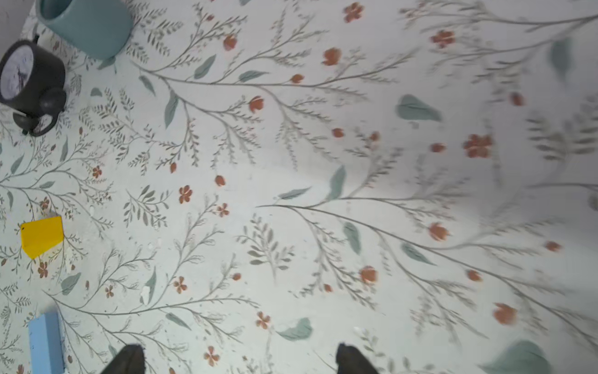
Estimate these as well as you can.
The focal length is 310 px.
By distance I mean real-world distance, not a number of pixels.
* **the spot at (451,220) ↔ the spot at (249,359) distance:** 0.176m
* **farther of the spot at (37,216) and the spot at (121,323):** the spot at (37,216)
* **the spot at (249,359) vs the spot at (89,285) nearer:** the spot at (249,359)
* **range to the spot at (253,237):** 0.259m
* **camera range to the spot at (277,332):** 0.240m
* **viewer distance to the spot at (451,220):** 0.230m
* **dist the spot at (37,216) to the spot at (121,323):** 0.185m
